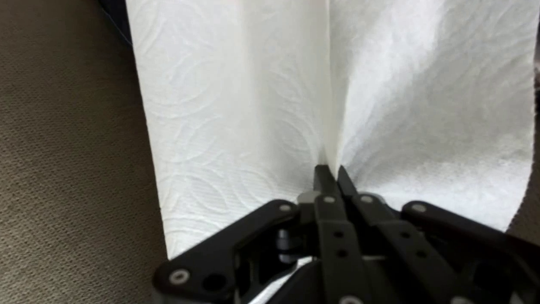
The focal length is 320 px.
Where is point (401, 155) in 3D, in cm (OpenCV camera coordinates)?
(7.4, 0.2, 17.7)

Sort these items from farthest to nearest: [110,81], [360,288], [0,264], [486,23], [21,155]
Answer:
[110,81], [21,155], [0,264], [486,23], [360,288]

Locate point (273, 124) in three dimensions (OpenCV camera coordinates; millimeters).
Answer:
(2, -16, 182)

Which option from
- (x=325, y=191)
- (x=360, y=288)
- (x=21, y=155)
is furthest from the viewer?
(x=21, y=155)

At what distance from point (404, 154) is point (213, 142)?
110 millimetres

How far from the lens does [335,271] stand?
0.079 meters

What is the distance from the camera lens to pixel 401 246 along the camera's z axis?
0.092m

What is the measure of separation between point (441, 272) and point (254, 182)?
12.4 centimetres

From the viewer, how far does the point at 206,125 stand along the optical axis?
0.189 meters

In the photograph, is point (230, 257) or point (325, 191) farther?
point (325, 191)

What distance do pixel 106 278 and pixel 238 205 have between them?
16.0 cm

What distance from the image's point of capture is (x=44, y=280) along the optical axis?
25.5 centimetres

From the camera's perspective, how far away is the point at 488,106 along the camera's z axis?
171 millimetres

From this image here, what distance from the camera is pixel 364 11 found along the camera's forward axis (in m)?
0.165

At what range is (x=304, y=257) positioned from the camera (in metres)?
0.125

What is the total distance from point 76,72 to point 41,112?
6.5 centimetres

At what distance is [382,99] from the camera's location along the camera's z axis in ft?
0.563

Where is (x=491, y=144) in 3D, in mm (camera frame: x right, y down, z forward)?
(122, -4, 174)

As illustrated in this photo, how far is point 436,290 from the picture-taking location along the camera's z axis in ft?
0.238

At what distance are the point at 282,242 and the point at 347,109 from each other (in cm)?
8.5

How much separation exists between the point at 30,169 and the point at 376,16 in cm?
29.7

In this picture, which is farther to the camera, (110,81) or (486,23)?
(110,81)

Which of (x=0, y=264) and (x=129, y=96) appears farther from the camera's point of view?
(x=129, y=96)
